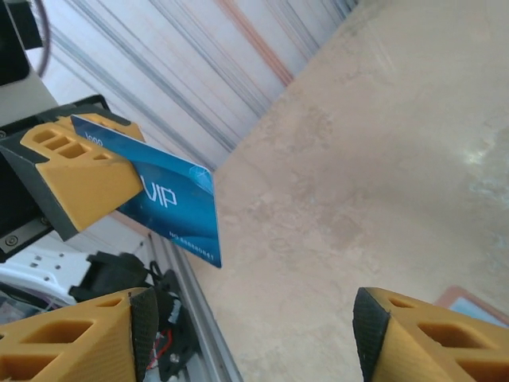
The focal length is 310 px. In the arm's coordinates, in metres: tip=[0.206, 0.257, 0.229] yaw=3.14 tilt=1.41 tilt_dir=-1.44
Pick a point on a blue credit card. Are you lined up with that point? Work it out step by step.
Blue credit card: pixel (176, 206)
Where the gripper would land if lowered straight down: below the image
Error right in the image ≈ -0.028 m
Error up in the image ≈ 0.048 m
Image right, in the arm's axes = (cos(yaw), sin(yaw)) = (cos(3.14), sin(3.14)) = (-1.000, 0.002)
Image up, in the arm's axes = (-sin(yaw), cos(yaw)) = (-0.002, -1.000)
Move = error right × image right + error up × image up = -0.028 × (-1.000, 0.002) + 0.048 × (-0.002, -1.000) = (0.028, -0.048) m
Goal = tip + move = (0.206, 0.257) + (0.028, -0.048) = (0.234, 0.209) m
Distance to move = √(0.028² + (-0.048)²) = 0.056 m
Lined up (within 0.02 m)? 0.056 ≥ 0.02, so no
